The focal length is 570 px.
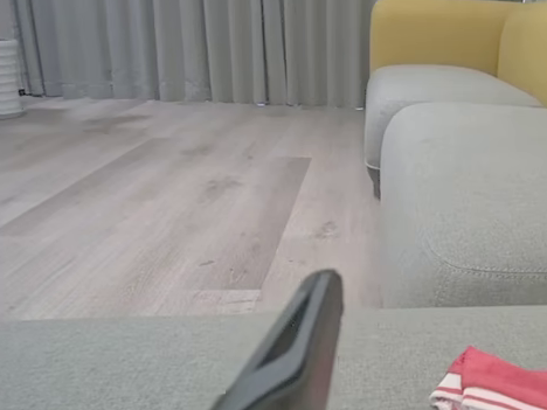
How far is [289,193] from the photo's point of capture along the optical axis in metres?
1.935

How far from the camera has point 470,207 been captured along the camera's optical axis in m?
0.671

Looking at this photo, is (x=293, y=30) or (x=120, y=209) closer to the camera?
(x=120, y=209)

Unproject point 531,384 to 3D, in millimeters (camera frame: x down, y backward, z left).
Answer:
(90, -258, -124)

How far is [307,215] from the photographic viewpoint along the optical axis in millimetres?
1727

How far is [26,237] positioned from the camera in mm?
1657

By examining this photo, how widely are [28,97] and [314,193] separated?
2.535 meters

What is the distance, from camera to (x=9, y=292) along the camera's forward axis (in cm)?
135.6

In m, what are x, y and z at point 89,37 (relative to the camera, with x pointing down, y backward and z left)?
(-0.964, -3.798, 1.019)

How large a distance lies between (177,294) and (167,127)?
1.844 meters

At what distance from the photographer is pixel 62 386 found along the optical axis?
14.08 inches

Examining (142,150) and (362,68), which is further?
(362,68)

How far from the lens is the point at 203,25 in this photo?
367.7 centimetres

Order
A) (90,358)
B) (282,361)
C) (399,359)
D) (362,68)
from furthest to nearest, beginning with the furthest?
1. (362,68)
2. (90,358)
3. (399,359)
4. (282,361)

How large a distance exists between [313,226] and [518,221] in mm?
1044

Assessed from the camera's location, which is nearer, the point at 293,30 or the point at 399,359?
the point at 399,359

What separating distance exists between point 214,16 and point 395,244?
3.131m

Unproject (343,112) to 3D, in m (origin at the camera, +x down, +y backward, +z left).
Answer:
(-0.549, -3.446, -0.409)

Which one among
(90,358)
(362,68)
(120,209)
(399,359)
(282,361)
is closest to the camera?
(282,361)

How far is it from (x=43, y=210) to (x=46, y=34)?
2.306 m

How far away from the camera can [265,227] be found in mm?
1646

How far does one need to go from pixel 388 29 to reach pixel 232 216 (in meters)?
1.471

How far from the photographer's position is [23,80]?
3.925 metres
